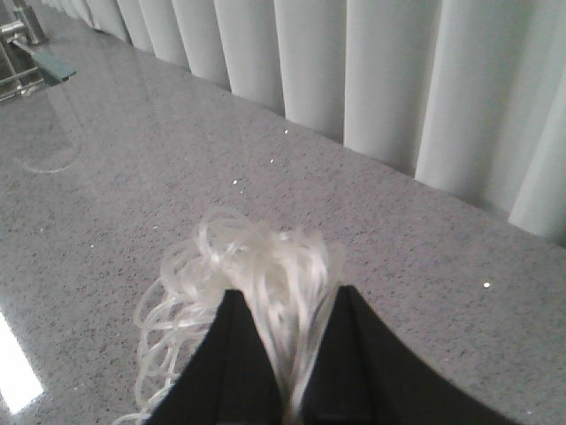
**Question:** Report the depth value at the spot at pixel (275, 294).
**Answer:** approximately 4.6 inches

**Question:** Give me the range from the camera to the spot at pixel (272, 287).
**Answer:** approximately 4.7 inches

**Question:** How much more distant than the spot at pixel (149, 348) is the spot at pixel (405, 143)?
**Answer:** approximately 7.7 inches

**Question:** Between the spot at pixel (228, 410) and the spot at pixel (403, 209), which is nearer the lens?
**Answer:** the spot at pixel (228, 410)

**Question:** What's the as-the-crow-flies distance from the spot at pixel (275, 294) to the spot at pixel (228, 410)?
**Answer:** approximately 1.9 inches

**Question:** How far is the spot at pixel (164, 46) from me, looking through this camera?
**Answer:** approximately 37.3 inches

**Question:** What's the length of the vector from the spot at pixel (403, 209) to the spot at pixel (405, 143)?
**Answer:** approximately 4.9 inches

